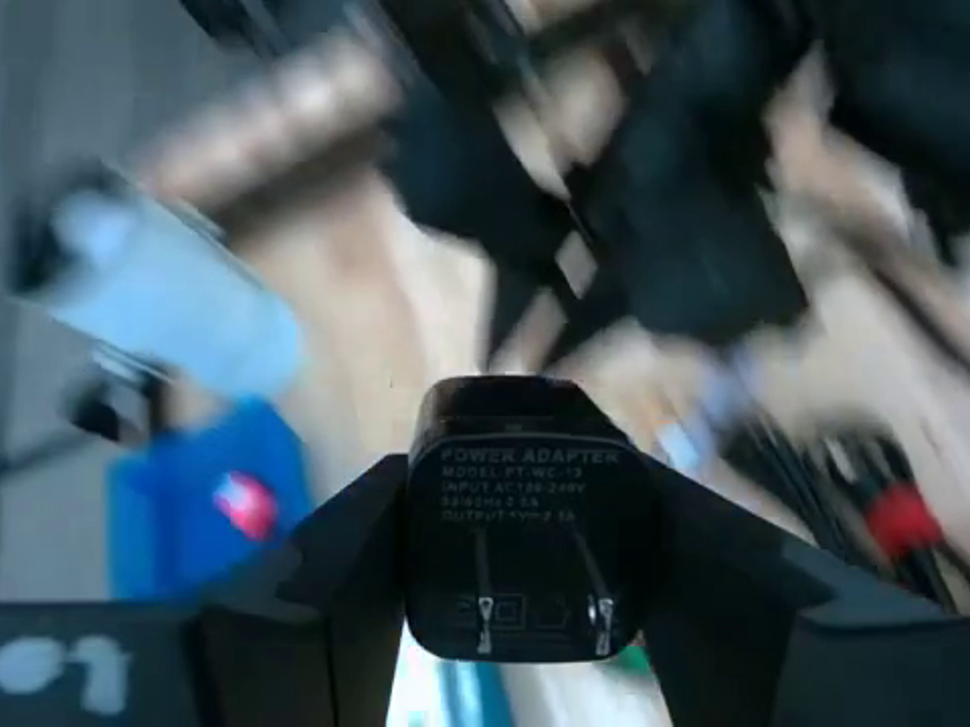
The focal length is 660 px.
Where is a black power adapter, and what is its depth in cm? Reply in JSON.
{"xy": [514, 544], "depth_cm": 8.3}
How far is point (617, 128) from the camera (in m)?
0.240
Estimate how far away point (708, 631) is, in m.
0.078
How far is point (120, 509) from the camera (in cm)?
49.5
